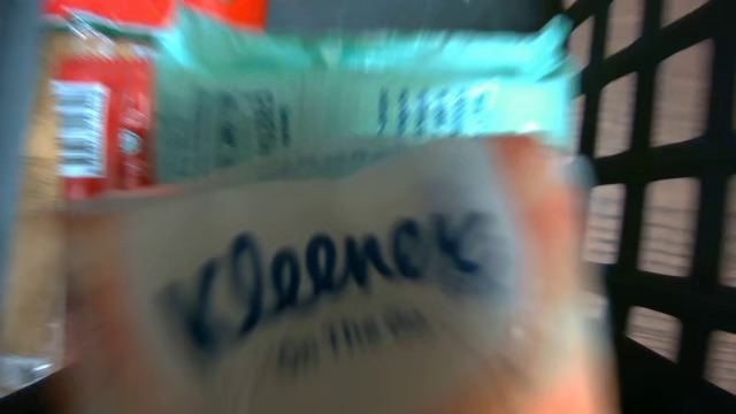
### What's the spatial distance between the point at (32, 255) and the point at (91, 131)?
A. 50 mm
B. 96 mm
A. 50 mm

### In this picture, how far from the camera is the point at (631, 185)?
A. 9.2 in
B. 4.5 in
B. 4.5 in

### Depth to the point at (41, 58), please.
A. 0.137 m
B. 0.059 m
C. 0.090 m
A. 0.137 m

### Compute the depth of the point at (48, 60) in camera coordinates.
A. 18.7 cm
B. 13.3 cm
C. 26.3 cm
B. 13.3 cm

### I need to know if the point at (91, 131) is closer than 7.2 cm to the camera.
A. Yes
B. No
B. No

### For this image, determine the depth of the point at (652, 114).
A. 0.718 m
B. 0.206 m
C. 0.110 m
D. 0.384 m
C. 0.110 m

